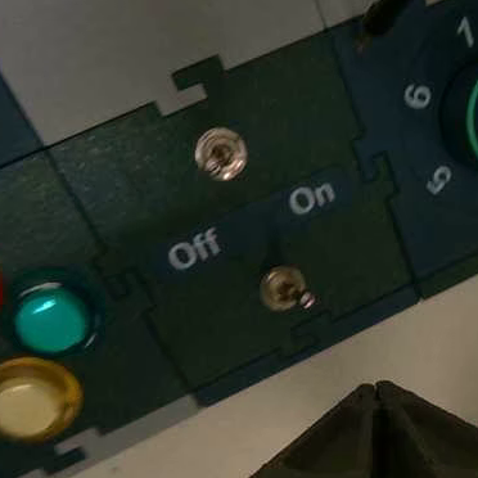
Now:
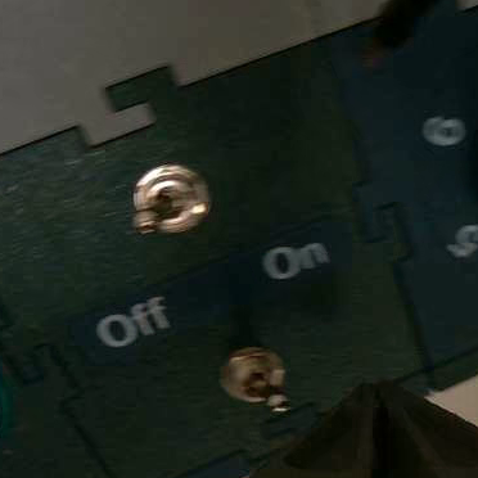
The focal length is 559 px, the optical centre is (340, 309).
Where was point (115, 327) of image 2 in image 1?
[181, 252]
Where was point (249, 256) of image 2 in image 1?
[278, 196]
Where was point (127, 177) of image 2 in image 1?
[189, 138]
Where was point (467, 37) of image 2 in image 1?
[431, 25]
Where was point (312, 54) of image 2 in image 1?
[319, 42]
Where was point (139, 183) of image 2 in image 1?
[198, 142]
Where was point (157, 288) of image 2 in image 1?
[211, 222]
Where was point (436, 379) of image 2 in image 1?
[421, 290]
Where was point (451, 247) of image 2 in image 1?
[429, 184]
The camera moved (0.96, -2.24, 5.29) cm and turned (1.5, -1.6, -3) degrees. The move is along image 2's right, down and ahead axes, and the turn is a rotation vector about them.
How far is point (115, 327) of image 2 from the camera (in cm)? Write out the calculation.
Match in image 1: (181, 252)
Lens distortion: small
With the camera's turn undone = (181, 252) rotated by (-1.5, 1.6, 3) degrees = (201, 259)
Parallax in x = 201 - 115 = 86 px
Pixels from centre = 201 - 340 = -139 px
Depth = (focal length × move right - pixels from centre × move ahead) / parallax = (559 × 0.96 - (-139) × 5.29) / 86 = (536.64 - (-735.31)) / 86 = 1271.95 / 86 = 14.8 cm
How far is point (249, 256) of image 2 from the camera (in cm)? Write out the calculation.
Match in image 1: (278, 196)
Lens distortion: small
With the camera's turn undone = (278, 196) rotated by (-1.5, 1.6, 3) degrees = (300, 209)
Parallax in x = 300 - 249 = 51 px
Pixels from centre = 300 - 340 = -40 px
Depth = (focal length × move right - pixels from centre × move ahead) / parallax = (559 × 0.96 - (-40) × 5.29) / 51 = (536.64 - (-211.6)) / 51 = 748.24 / 51 = 14.7 cm
